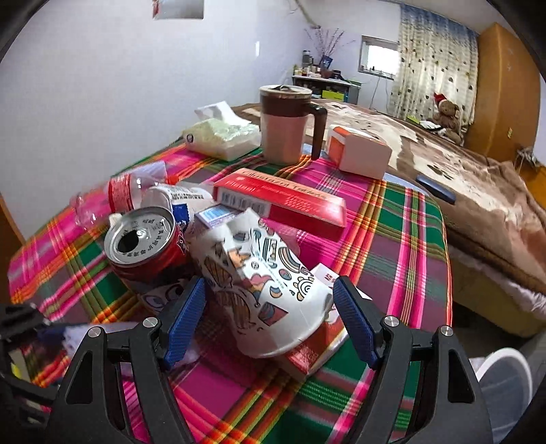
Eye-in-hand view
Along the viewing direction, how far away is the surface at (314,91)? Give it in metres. 2.033 metres.
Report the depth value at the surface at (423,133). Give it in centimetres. 112.4 centimetres.
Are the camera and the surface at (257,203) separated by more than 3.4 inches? Yep.
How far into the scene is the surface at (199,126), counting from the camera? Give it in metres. 0.365 metres.
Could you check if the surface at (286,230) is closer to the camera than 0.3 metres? Yep.
